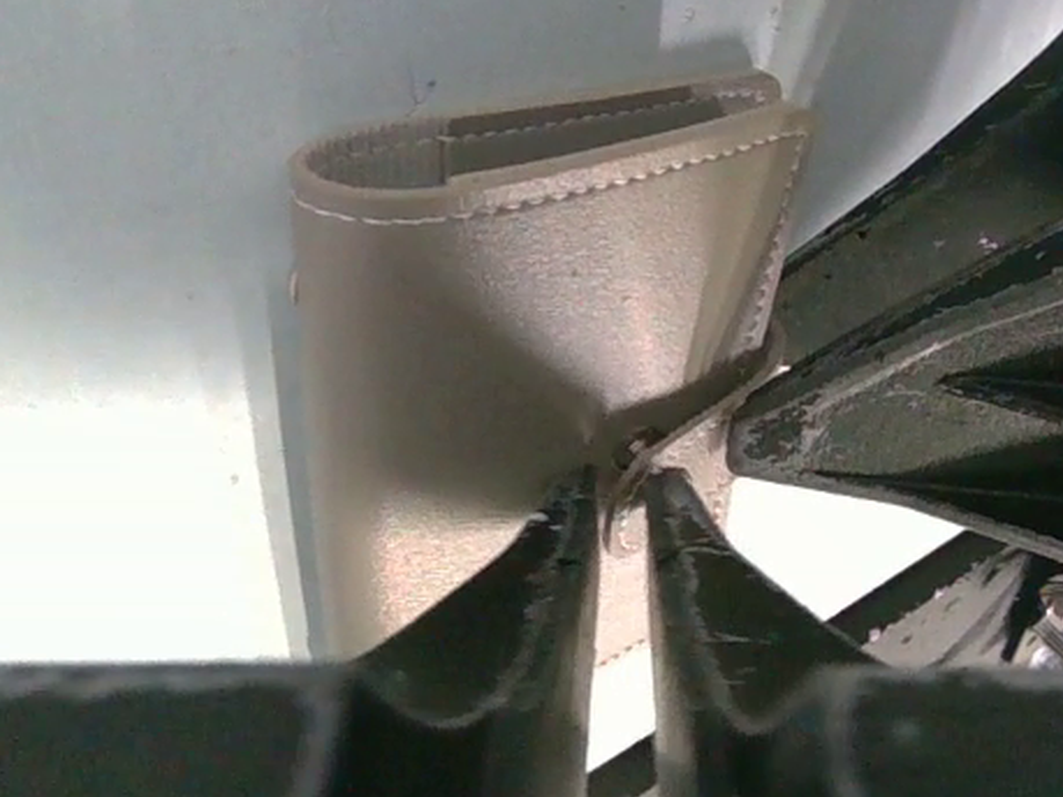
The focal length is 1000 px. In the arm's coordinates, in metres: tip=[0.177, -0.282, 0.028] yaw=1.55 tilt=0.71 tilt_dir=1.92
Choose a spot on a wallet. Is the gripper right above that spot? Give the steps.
Wallet: pixel (543, 244)
Spot straight below the gripper: (614, 487)
Gap right in the image ≈ -0.010 m
Gap up in the image ≈ 0.045 m
Image right, in the arm's axes = (cos(yaw), sin(yaw)) = (cos(1.55), sin(1.55)) = (0.021, 1.000)
Image up, in the arm's axes = (-sin(yaw), cos(yaw)) = (-1.000, 0.021)
Move = gap right * image right + gap up * image up = -0.010 * (0.021, 1.000) + 0.045 * (-1.000, 0.021) = (-0.045, -0.009) m
Goal = tip + move = (0.177, -0.282) + (-0.045, -0.009) = (0.132, -0.291) m
Distance to move = sqrt((-0.045)^2 + (-0.009)^2) = 0.046 m
Lined up (within 0.02 m)? 0.046 >= 0.02, so no
